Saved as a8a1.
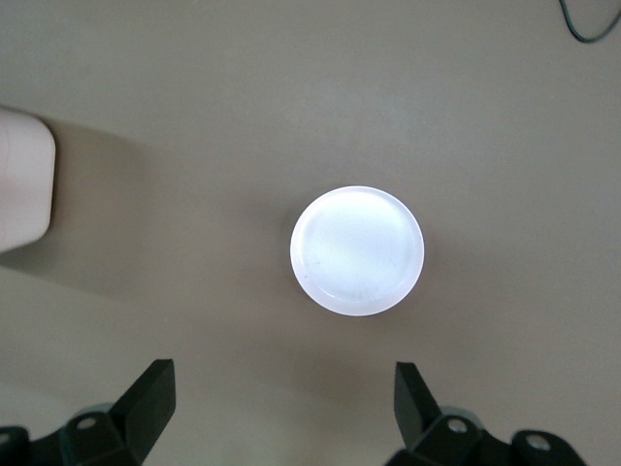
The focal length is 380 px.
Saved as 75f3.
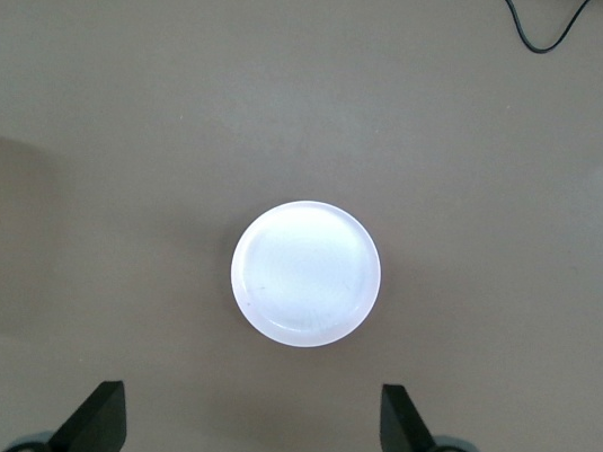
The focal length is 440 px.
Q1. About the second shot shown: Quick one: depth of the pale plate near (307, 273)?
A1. Somewhere near 55.5 centimeters.

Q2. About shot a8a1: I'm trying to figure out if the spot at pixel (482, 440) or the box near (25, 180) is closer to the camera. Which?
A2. I'd say the spot at pixel (482, 440).

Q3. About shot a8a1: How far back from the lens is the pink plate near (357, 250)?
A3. About 53.6 centimeters from the camera.

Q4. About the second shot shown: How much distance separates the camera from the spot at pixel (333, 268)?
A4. I'd estimate 55.4 centimeters.

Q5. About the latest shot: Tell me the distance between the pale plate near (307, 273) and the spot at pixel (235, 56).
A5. Estimated: 28.0 centimeters.

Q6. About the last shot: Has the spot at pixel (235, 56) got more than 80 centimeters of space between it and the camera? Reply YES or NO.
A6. NO

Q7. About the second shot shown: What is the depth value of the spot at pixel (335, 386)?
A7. 57.6 centimeters, roughly.

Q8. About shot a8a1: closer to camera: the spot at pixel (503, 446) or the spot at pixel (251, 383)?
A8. The spot at pixel (503, 446) sits closer.

